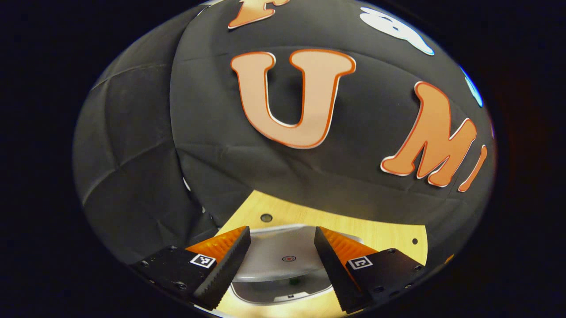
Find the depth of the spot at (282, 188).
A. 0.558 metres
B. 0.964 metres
A. 0.558 metres
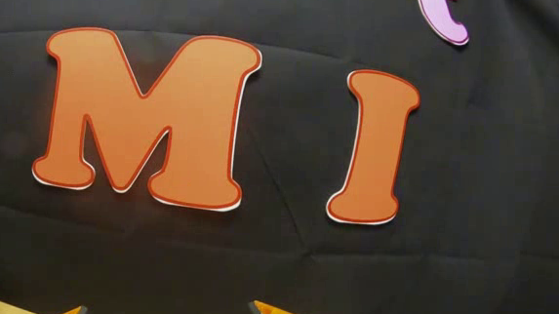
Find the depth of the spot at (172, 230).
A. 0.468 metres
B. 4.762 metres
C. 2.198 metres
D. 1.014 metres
A. 0.468 metres
